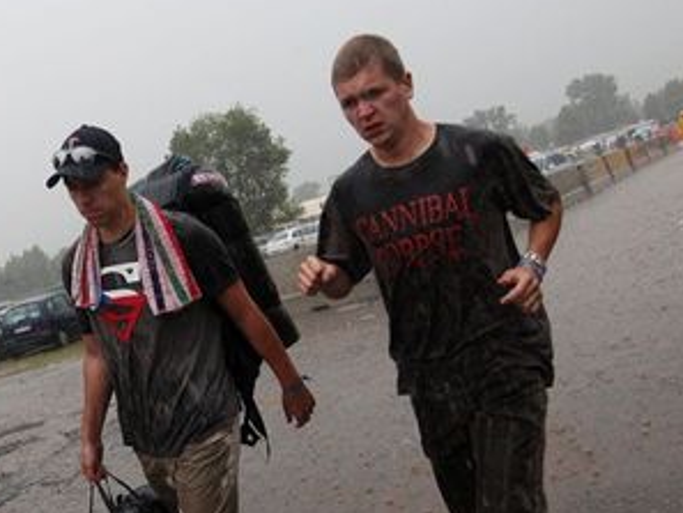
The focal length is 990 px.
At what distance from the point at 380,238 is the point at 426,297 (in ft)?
0.77

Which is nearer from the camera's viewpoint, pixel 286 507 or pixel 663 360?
pixel 286 507

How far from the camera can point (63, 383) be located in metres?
16.6

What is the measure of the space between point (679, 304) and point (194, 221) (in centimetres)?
664

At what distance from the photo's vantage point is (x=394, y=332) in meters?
3.26

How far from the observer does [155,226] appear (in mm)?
3272

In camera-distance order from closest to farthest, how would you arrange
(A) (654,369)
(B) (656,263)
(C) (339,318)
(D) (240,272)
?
(D) (240,272) → (A) (654,369) → (B) (656,263) → (C) (339,318)

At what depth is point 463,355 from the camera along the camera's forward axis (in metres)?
3.08

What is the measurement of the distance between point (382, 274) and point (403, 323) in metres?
0.17

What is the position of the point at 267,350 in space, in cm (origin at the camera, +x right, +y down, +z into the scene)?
(-25, 32, 337)

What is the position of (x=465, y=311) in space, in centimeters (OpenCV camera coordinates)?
(37, 17, 309)

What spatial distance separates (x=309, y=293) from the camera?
3.27 meters

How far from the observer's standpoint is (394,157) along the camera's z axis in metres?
3.17

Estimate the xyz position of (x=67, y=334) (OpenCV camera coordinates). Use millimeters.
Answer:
(-7570, 2157, 26605)

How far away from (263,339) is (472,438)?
0.77 meters

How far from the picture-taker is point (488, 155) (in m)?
3.13

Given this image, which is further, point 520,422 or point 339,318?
point 339,318

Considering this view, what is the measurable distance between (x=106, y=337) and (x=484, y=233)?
4.34 feet

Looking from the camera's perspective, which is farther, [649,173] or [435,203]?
[649,173]

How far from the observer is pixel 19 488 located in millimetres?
8334

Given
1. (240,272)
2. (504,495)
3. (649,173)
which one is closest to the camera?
(504,495)

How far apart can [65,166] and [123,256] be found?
36 centimetres

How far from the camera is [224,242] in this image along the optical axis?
365 cm
